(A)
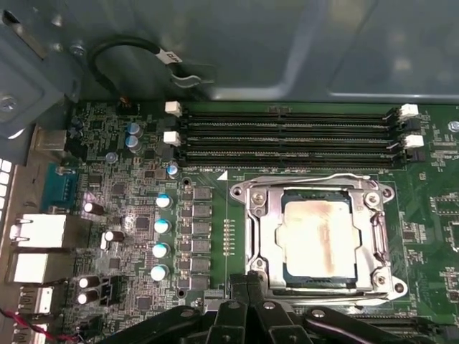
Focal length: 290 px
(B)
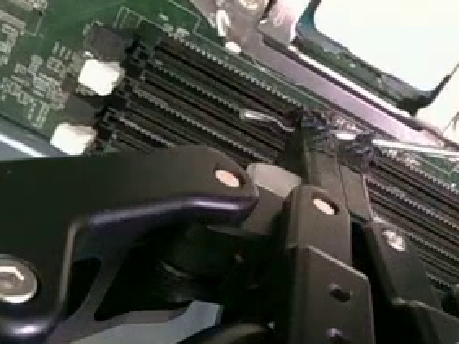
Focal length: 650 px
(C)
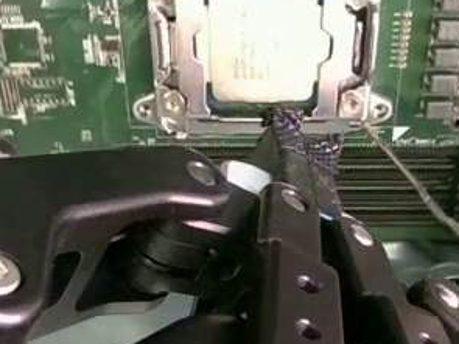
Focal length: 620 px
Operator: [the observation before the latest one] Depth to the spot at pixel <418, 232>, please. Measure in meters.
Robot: roughly 0.20 m
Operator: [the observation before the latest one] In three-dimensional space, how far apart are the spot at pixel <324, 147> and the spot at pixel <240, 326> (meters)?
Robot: roughly 0.07 m
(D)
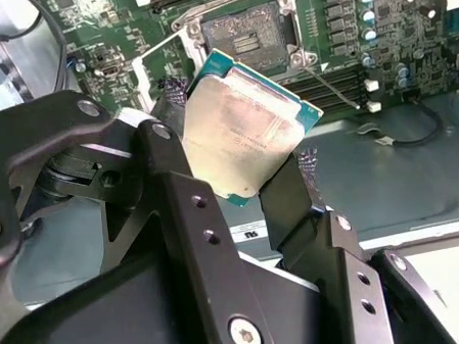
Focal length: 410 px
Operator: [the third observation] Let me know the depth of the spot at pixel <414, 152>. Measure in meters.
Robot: roughly 0.25 m
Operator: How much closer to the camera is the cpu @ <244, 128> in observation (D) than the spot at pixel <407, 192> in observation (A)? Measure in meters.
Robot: 0.04 m
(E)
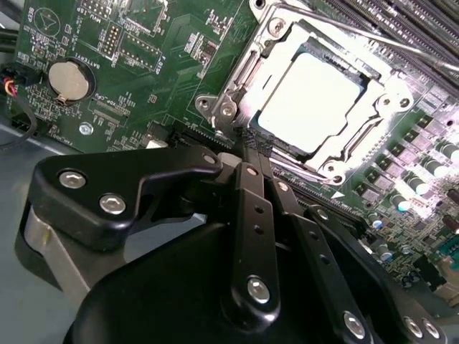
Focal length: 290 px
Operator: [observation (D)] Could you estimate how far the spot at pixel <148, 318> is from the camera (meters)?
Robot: roughly 0.06 m
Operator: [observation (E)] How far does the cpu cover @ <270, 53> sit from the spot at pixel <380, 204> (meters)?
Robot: roughly 0.12 m
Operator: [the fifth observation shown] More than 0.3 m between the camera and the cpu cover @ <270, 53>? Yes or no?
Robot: no
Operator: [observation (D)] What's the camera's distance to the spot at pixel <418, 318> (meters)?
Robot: roughly 0.10 m
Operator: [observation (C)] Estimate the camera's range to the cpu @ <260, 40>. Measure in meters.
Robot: roughly 0.23 m
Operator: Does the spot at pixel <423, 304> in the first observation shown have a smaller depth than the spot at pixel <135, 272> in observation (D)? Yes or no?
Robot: no
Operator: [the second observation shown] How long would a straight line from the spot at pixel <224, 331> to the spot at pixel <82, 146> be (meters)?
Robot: roughly 0.10 m
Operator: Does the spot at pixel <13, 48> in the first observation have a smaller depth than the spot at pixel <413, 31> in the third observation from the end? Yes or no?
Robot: yes
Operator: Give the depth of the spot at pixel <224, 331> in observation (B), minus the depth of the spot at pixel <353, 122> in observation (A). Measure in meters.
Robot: -0.10 m
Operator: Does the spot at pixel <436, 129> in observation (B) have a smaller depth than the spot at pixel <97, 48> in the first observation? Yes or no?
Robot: no
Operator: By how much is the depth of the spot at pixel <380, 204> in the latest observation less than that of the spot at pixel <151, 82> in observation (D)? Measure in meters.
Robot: 0.15 m
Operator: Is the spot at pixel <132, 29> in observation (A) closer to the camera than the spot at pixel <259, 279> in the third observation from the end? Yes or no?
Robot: no
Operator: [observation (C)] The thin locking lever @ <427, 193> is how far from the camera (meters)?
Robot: roughly 0.26 m
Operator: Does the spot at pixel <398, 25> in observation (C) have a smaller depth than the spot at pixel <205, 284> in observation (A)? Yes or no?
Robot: no
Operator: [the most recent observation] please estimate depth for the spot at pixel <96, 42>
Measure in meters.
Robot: roughly 0.14 m
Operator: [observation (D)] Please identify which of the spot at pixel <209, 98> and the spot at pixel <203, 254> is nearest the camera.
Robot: the spot at pixel <203, 254>
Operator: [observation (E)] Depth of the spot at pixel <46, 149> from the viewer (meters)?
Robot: roughly 0.16 m
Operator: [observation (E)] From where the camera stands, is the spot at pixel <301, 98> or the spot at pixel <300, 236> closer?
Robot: the spot at pixel <300, 236>
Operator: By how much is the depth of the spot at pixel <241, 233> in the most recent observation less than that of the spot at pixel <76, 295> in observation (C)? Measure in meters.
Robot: 0.02 m
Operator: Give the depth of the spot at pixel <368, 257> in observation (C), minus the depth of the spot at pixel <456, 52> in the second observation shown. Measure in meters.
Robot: -0.05 m
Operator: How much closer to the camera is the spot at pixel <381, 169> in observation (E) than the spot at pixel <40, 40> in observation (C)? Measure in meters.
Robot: 0.07 m
